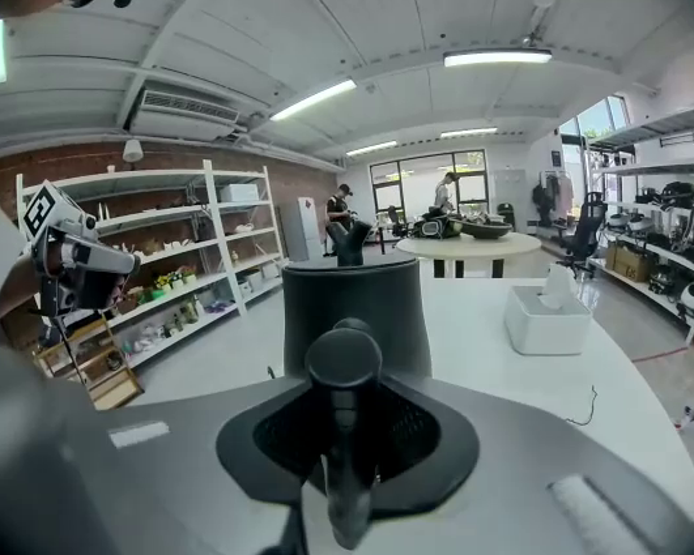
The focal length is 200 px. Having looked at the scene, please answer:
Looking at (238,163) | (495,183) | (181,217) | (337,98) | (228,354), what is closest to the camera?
(228,354)

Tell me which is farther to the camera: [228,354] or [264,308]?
[264,308]

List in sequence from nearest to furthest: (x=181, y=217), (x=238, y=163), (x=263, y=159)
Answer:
1. (x=181, y=217)
2. (x=238, y=163)
3. (x=263, y=159)

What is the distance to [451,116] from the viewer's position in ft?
9.014

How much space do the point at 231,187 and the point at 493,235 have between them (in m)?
2.871

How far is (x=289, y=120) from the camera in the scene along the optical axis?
8.826 feet

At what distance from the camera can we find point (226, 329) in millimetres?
2136

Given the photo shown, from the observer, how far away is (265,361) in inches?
61.01

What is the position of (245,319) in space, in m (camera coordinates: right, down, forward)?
(-1.294, 0.537, 2.347)

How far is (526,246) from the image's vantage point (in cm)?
84.2

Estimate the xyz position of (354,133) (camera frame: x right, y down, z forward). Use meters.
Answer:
(0.150, -2.997, 3.551)

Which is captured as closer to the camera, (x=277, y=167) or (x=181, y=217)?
(x=181, y=217)

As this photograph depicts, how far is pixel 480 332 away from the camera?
32.8 cm

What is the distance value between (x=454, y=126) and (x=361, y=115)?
6.842ft

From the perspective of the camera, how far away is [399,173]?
4708 millimetres

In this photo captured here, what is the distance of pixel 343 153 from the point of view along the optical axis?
4446 millimetres

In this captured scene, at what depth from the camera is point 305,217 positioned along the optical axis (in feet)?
12.300

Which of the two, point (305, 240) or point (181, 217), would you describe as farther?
point (305, 240)

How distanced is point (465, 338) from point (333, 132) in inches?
174.34

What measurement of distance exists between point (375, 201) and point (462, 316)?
17.533 ft

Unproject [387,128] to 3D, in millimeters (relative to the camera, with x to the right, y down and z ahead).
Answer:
(788, -2935, 3271)

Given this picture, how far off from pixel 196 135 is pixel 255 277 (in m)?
2.155

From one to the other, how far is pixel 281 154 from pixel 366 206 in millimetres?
2699
